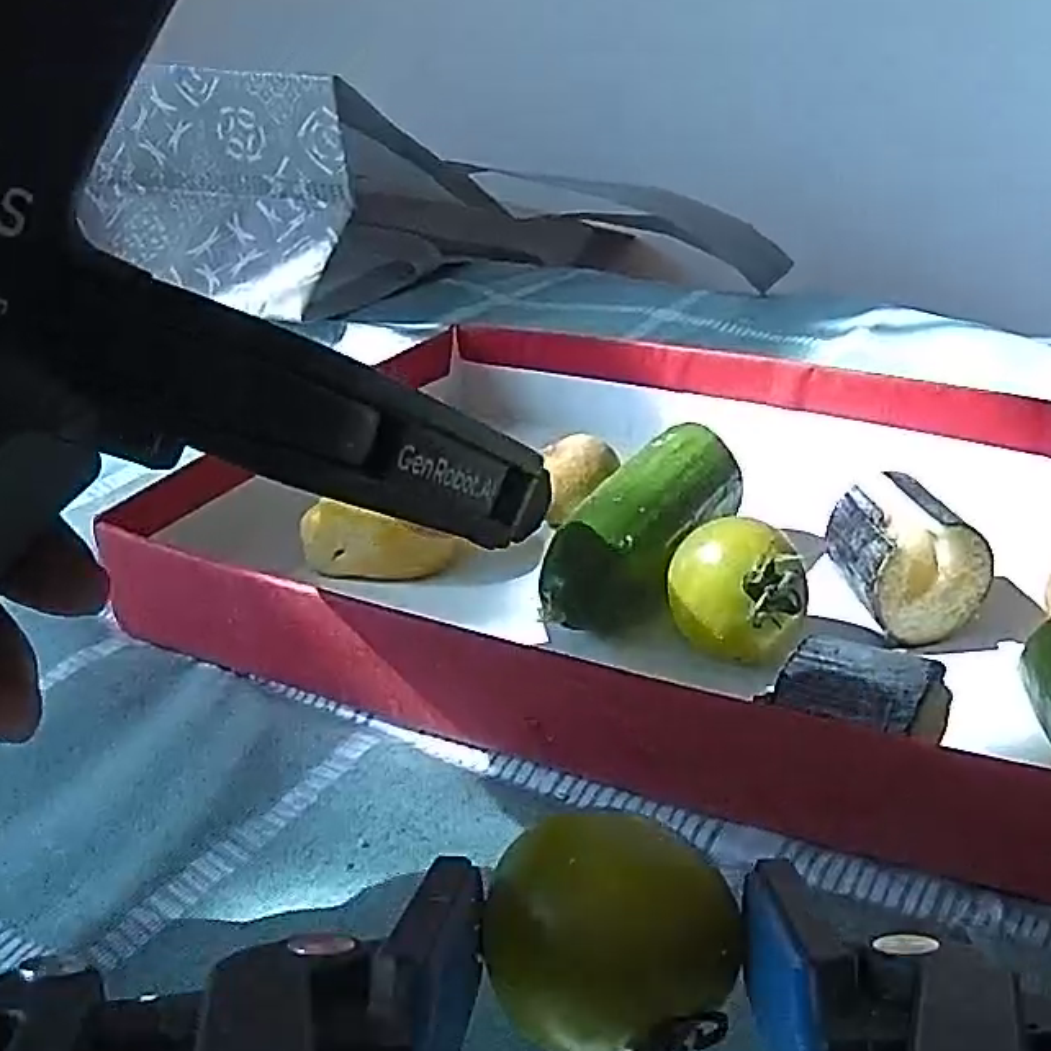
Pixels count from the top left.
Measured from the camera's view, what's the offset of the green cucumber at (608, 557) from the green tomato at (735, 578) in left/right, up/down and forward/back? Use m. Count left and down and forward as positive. (+0.029, -0.005, +0.021)
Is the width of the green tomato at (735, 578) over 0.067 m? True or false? false
